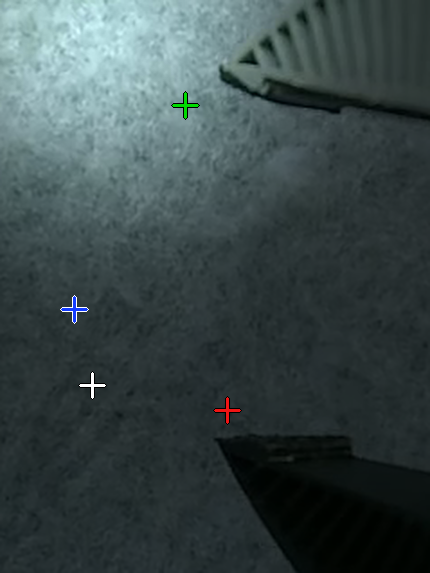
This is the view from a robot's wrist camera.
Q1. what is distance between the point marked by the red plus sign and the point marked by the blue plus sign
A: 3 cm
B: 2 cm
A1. A

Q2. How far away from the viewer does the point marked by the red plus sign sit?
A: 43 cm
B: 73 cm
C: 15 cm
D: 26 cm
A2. C

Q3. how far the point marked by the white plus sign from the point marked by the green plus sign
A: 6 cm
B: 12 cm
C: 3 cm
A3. A

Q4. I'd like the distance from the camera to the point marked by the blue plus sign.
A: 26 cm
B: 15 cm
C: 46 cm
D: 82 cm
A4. B

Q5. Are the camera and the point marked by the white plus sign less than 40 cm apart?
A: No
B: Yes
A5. B

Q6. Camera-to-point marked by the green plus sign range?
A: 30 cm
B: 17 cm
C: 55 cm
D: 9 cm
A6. B

